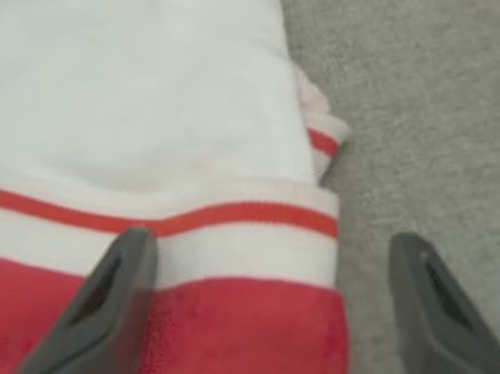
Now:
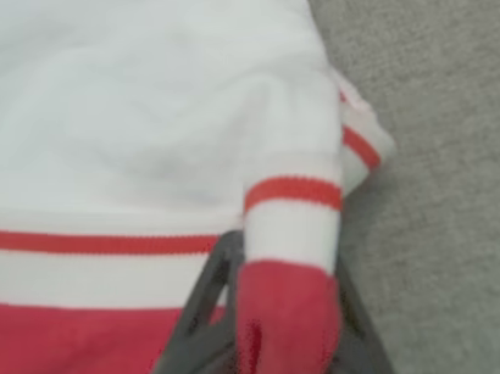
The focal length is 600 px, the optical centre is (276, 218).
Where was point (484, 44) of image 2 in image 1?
out of view
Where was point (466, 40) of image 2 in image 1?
out of view
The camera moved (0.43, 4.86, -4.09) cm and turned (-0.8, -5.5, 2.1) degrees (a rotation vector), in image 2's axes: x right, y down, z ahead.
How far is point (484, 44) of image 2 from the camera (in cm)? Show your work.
In image 1: out of view, so can't triangulate
Estimated depth ≈ 13.3 cm
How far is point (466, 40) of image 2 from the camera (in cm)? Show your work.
In image 1: out of view, so can't triangulate
Estimated depth ≈ 13.5 cm
